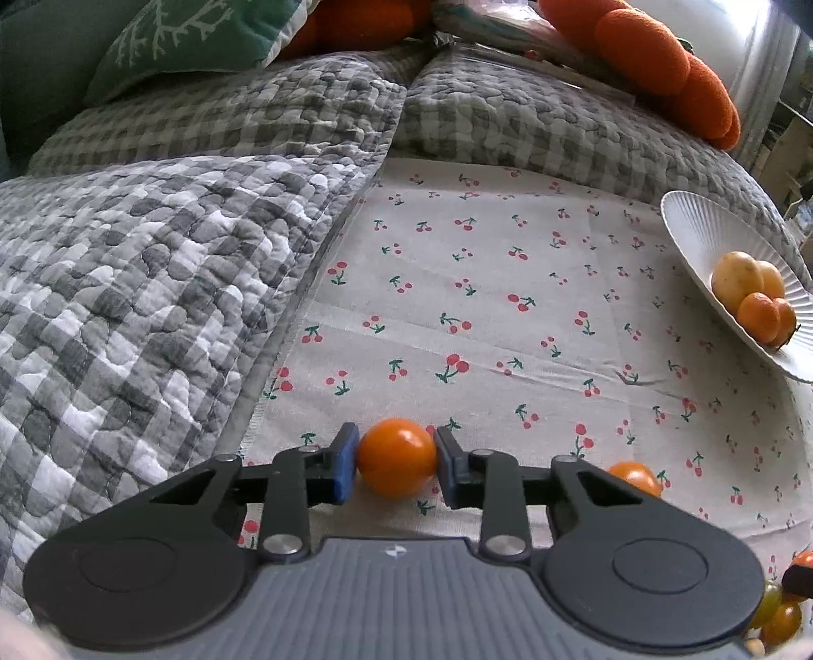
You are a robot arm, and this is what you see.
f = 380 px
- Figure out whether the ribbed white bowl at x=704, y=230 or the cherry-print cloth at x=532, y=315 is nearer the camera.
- Looks like the cherry-print cloth.
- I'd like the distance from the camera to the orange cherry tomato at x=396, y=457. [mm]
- Approximately 127 mm.
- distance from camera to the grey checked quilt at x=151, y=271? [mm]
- Estimated at 148 mm.
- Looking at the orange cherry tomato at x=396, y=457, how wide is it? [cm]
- Around 2.9 cm, I'd say.
